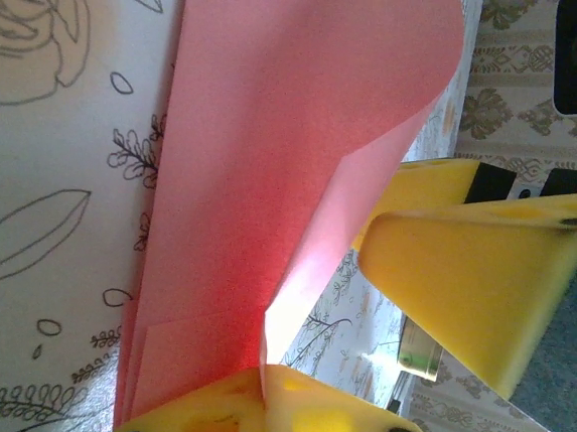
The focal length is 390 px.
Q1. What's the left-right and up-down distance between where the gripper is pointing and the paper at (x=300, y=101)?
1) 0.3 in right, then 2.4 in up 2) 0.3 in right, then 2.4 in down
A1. 1) 0.3 in right, then 2.4 in up

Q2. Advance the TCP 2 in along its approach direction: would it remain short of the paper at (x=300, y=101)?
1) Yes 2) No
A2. 2) No

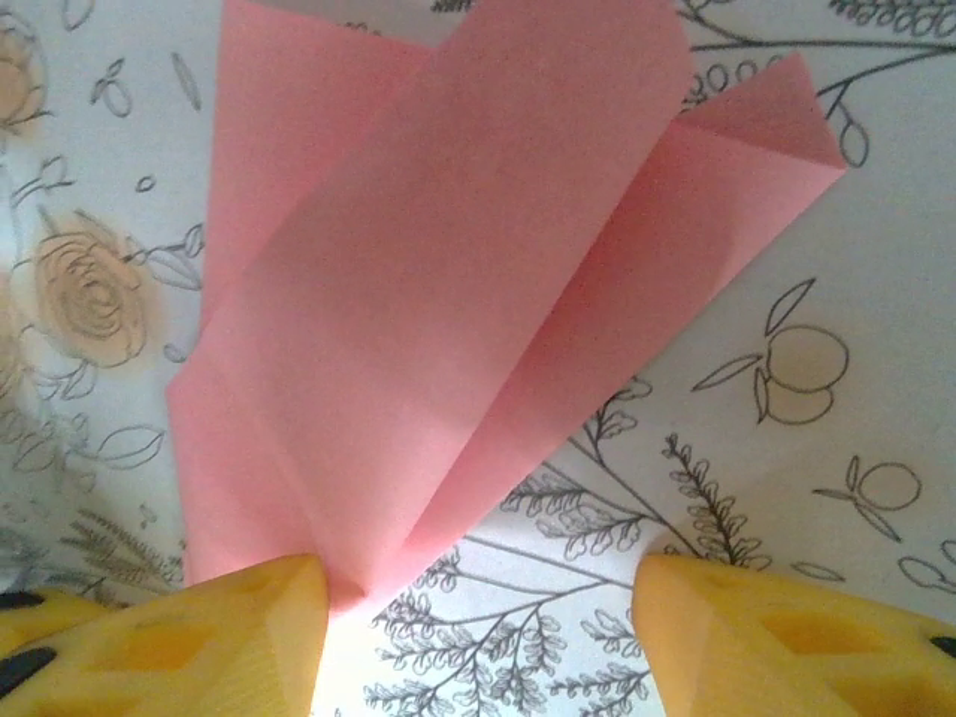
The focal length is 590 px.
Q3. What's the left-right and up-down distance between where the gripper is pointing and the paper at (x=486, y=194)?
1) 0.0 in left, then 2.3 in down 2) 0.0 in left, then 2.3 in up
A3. 2) 0.0 in left, then 2.3 in up

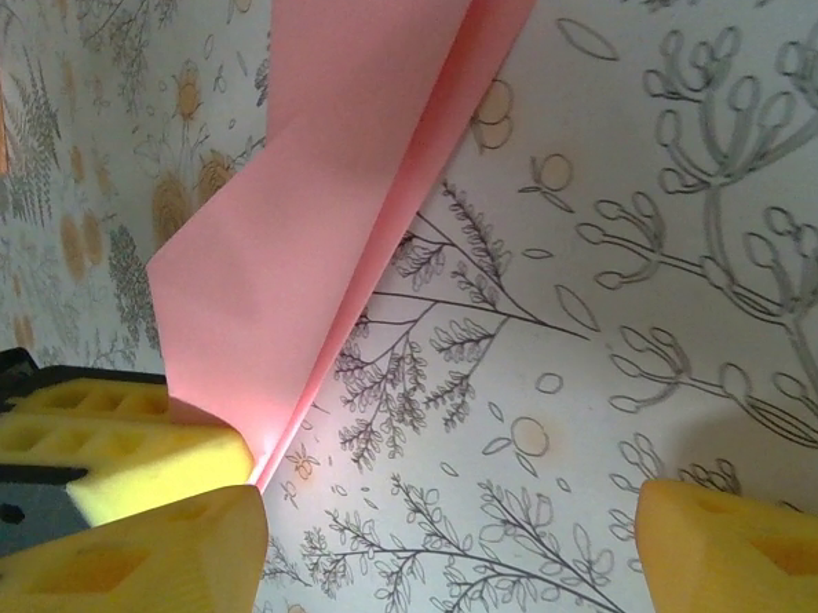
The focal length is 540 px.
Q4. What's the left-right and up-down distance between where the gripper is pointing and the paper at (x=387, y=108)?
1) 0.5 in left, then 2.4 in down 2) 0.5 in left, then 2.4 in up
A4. 2) 0.5 in left, then 2.4 in up

